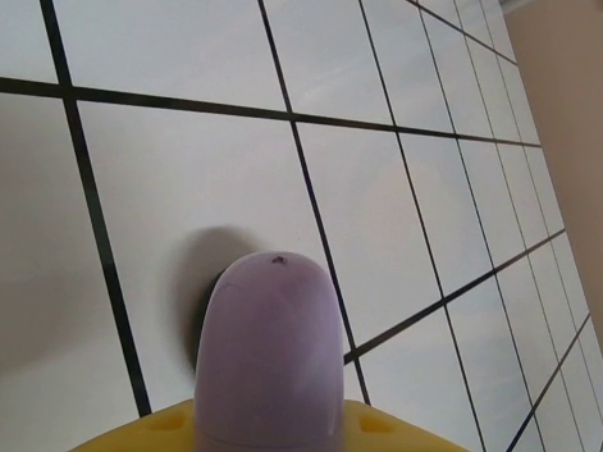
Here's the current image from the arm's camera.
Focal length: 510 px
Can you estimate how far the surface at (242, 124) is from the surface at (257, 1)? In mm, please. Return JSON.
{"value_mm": 65}
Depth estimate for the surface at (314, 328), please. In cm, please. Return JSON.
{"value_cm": 6.7}
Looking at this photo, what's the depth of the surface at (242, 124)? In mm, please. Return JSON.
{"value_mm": 185}
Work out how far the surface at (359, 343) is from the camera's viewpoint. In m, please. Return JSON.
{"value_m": 0.210}
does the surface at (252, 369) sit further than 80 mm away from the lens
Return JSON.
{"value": false}
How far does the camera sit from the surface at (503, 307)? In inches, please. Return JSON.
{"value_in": 14.4}
